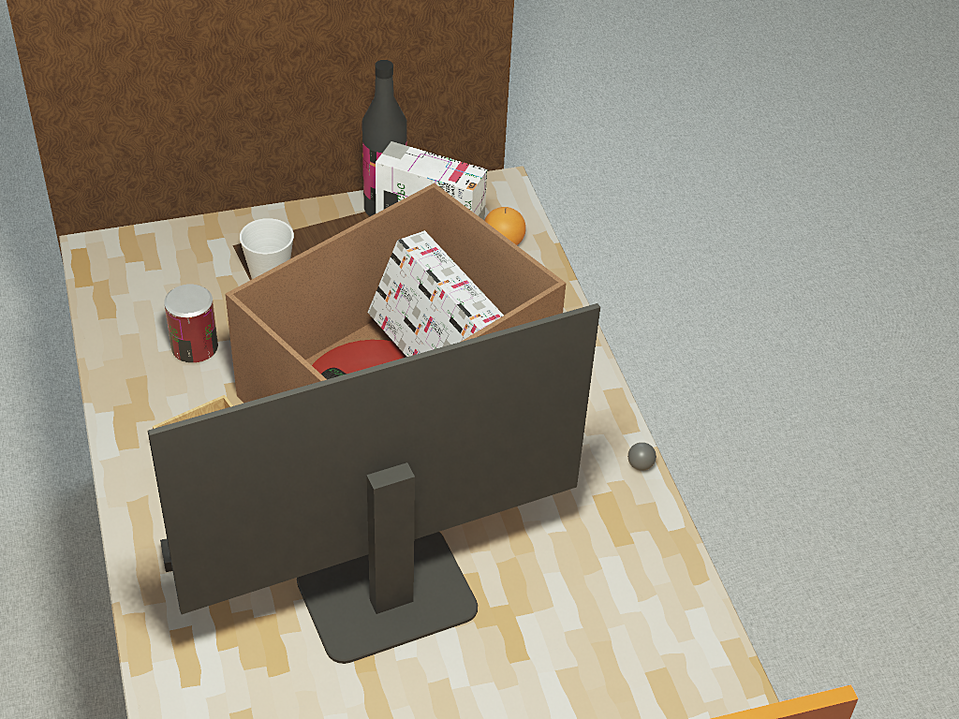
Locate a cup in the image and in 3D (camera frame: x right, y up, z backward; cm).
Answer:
[266, 244], at (-35.8, 19.3, -255.3)

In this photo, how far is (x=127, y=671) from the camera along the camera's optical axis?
201.6 centimetres

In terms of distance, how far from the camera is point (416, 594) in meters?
2.108

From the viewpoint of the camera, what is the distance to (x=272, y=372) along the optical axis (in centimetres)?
221.2

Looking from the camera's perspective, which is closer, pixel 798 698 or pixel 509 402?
pixel 798 698

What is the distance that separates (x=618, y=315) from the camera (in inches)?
145.19

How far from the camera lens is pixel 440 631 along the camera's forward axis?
6.811ft

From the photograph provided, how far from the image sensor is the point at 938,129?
4.259 metres

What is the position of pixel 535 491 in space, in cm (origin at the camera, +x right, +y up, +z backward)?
(7.6, -18.2, -208.6)

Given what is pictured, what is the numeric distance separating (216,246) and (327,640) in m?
0.835

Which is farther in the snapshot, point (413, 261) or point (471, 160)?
point (471, 160)

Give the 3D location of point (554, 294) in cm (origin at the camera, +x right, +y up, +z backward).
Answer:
(11.1, 9.6, -224.8)

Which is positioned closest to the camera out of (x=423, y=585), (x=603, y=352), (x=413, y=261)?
(x=423, y=585)

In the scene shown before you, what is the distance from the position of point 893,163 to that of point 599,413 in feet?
6.898

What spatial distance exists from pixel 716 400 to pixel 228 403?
5.075 ft

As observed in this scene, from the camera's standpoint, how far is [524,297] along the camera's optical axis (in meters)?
2.341

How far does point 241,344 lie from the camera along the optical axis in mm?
2252

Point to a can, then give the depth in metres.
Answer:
(191,323), 2.345 metres

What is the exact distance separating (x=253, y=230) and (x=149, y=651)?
77.9 centimetres
